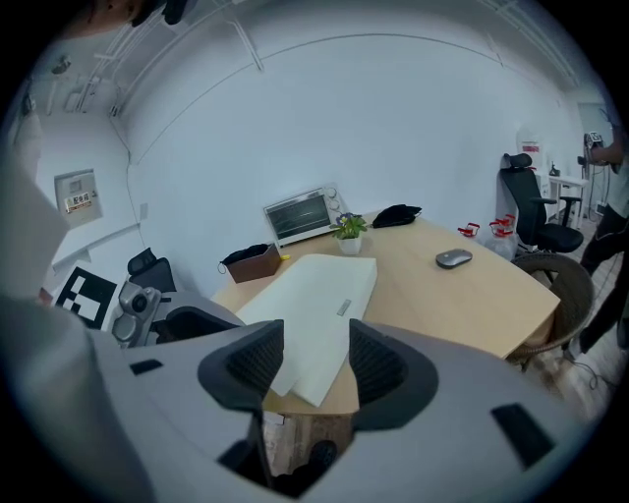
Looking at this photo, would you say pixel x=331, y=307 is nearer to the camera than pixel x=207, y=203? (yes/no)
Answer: yes
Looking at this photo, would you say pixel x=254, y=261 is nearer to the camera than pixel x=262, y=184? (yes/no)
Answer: yes
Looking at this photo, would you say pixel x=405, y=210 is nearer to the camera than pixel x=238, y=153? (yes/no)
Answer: yes
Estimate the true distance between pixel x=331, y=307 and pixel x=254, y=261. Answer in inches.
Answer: 16.2 inches
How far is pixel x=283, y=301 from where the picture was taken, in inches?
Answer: 11.7 inches
